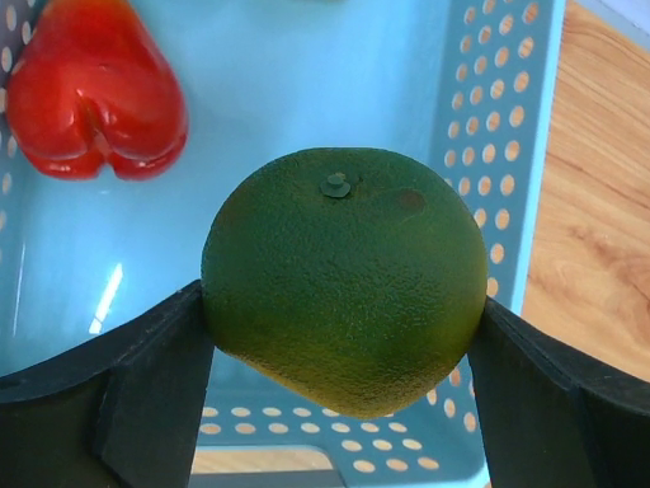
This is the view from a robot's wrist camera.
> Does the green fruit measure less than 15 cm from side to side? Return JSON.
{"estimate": true}
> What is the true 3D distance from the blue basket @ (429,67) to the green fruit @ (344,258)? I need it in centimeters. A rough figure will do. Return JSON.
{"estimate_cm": 20}
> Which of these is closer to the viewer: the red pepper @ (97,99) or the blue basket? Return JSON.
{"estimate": "red pepper"}
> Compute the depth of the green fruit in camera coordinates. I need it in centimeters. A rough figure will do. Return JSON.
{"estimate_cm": 11}
